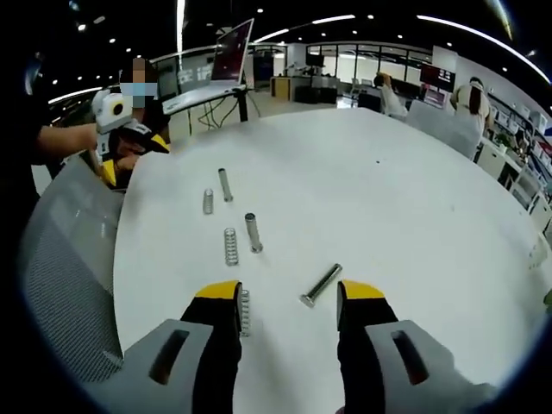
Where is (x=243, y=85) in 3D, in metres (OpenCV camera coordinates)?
(-0.121, -0.362, 0.470)

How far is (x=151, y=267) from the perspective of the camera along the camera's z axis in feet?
0.634

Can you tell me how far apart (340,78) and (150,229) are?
21.075 feet

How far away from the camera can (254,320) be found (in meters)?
0.155

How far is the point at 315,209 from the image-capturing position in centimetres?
27.7

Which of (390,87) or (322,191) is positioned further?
(390,87)

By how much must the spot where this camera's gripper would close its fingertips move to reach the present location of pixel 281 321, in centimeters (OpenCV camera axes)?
(-0.5, 5.5, 3.0)

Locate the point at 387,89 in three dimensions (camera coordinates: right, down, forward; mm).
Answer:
(1409, -1541, 1809)

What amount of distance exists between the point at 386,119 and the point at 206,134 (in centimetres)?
85.4

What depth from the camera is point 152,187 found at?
33.9 centimetres

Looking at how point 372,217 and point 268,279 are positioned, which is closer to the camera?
point 268,279

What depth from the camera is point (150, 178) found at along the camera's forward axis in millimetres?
369

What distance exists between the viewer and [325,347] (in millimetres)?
131

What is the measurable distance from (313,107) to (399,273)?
15.192 feet

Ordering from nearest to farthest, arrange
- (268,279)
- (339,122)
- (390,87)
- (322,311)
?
1. (322,311)
2. (268,279)
3. (339,122)
4. (390,87)

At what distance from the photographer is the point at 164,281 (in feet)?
0.593

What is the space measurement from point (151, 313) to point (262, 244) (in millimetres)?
174

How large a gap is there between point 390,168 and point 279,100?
4.922 m

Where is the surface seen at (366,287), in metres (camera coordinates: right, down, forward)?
(0.048, 0.048, 0.088)

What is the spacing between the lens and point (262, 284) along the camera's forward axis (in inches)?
7.39

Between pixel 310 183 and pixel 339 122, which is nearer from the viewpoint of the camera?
pixel 310 183

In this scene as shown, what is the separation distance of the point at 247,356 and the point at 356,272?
0.152 metres

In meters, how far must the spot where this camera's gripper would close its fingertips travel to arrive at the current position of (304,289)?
0.067

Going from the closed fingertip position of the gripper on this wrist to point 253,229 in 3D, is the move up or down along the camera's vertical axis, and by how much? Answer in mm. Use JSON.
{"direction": "up", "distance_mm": 33}

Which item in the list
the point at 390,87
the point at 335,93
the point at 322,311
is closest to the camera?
the point at 322,311

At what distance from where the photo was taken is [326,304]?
16.7 cm

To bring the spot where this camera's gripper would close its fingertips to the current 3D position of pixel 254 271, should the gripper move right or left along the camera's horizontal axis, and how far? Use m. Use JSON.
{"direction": "left", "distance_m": 0.037}
